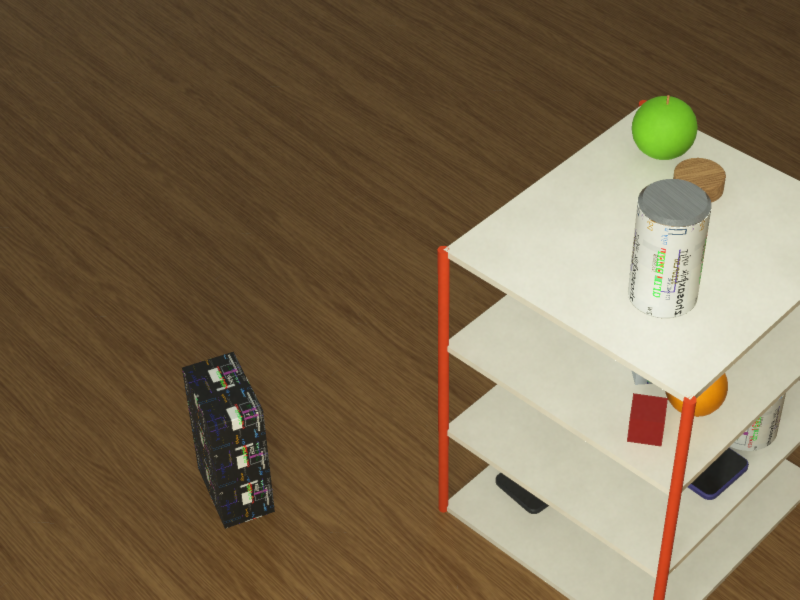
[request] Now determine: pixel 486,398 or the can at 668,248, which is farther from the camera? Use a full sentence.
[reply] In terms of distance to the camera, between pixel 486,398 and the can at 668,248 the larger belongs to pixel 486,398.
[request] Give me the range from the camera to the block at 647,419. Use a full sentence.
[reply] Seen from the camera, the block at 647,419 lies at a depth of 5.0 ft.
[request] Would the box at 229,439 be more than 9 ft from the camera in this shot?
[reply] No.
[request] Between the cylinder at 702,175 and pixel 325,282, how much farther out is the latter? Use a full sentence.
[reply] The difference in camera distance, pixel 325,282 minus the cylinder at 702,175, is 1.7 ft.
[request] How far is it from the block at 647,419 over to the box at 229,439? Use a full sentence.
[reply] Taking depth into account, the block at 647,419 and the box at 229,439 are 1.6 ft apart.
